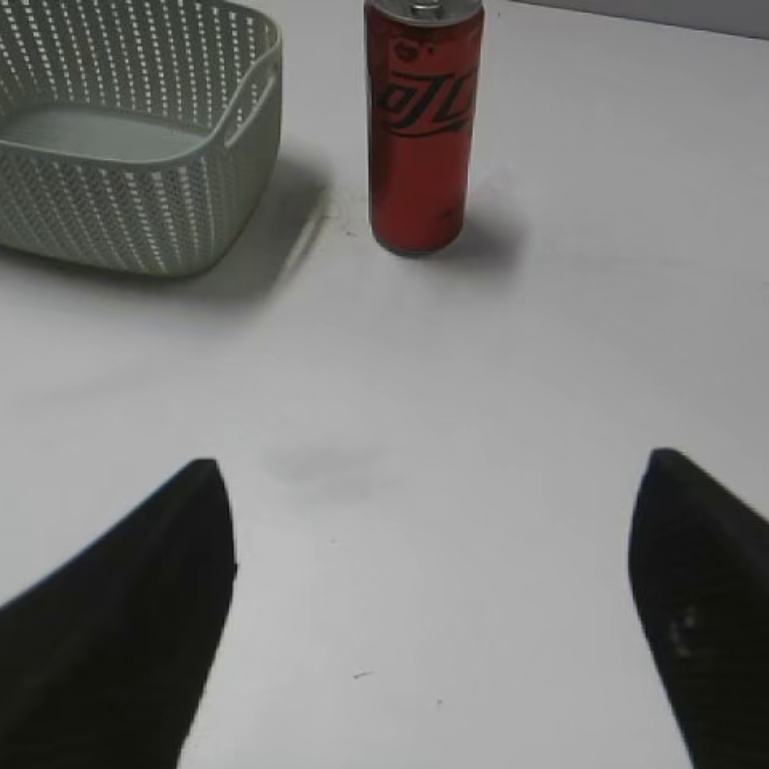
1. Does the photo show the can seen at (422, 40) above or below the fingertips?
Above
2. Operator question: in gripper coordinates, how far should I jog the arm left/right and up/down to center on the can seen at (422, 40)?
0.2 cm left, 5.6 cm up
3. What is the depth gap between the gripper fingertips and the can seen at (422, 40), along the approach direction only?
27.1 cm
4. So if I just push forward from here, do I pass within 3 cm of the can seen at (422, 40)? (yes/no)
No
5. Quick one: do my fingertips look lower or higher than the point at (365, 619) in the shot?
Higher
